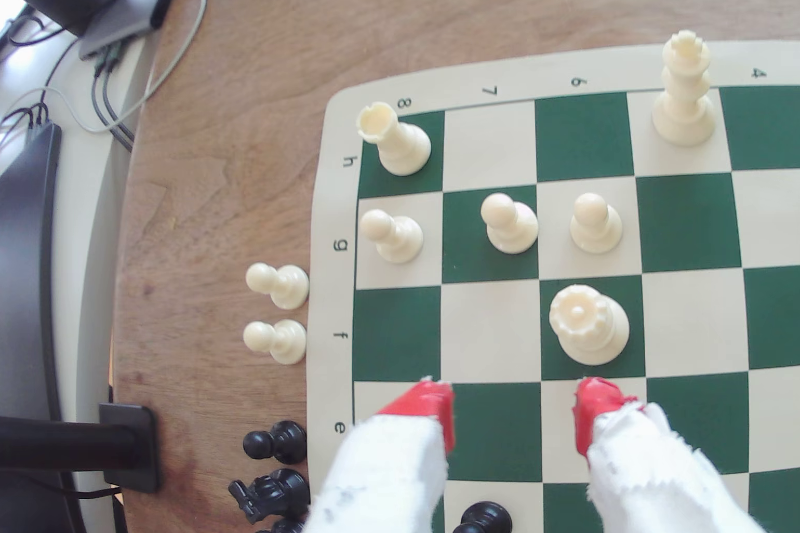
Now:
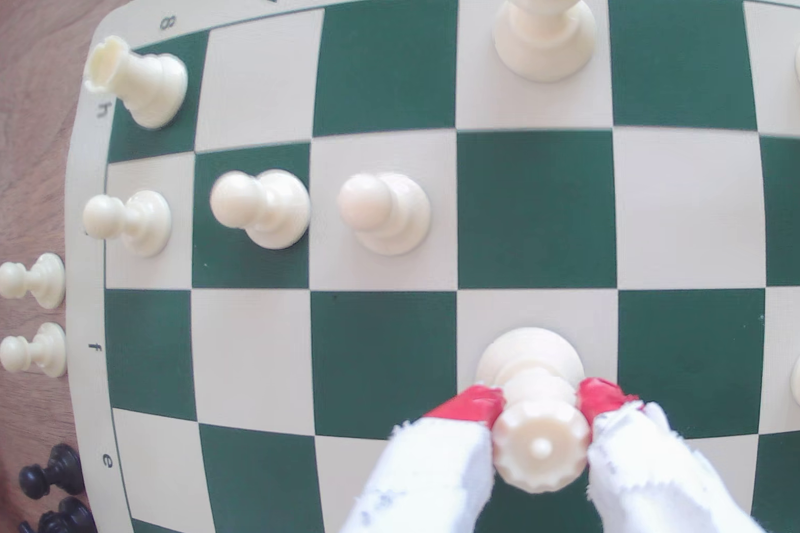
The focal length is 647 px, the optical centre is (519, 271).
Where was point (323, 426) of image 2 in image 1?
[548, 374]
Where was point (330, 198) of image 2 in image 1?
[552, 219]
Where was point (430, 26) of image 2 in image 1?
[609, 113]
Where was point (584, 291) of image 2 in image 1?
[722, 270]
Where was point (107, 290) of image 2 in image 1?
[358, 290]
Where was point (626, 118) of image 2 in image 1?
[739, 165]
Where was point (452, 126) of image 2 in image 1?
[632, 174]
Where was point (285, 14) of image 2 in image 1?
[505, 103]
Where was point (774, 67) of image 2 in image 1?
out of view
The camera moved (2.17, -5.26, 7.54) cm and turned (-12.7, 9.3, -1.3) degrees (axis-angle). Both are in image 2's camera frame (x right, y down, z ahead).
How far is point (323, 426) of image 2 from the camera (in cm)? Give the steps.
Match in image 1: (548, 374)
Lens distortion: too large to triangulate
Depth by eye: about 15.0 cm
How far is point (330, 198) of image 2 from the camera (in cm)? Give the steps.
Match in image 1: (552, 219)
Lens distortion: too large to triangulate
Depth by eye: about 15.1 cm
